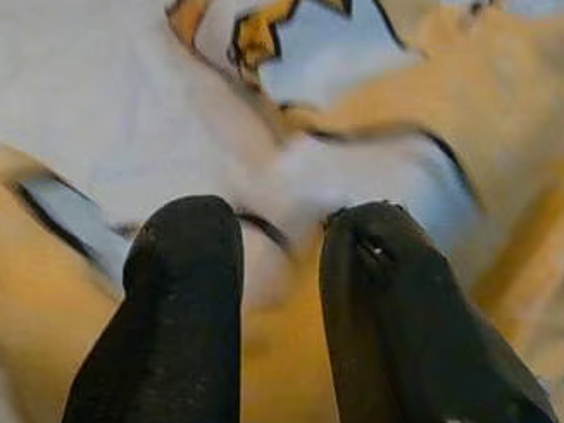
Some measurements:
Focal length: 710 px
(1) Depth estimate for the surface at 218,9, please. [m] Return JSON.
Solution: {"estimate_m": 0.512}
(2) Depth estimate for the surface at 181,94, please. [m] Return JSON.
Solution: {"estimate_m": 0.500}
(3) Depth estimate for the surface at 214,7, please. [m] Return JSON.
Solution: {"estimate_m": 0.517}
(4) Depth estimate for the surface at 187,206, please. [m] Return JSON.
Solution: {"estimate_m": 0.095}
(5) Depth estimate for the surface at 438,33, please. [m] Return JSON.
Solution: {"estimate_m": 0.480}
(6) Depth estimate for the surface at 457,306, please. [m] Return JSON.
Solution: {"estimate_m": 0.076}
